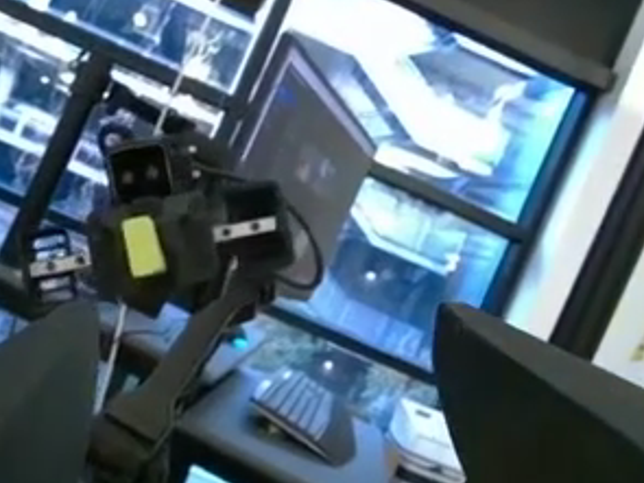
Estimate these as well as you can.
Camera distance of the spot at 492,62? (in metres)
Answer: 3.78 m
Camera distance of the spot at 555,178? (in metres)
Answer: 3.84 m
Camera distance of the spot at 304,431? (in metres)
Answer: 1.27 m
